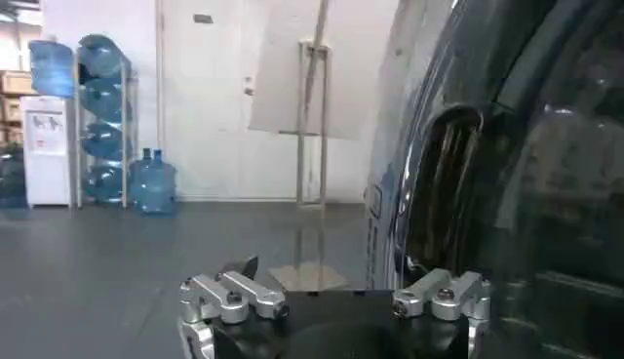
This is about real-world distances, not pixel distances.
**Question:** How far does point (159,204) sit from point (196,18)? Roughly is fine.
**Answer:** ~172 cm

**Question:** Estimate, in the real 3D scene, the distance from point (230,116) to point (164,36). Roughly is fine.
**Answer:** About 90 cm, straight-line.

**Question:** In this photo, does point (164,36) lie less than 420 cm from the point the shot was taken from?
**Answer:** yes

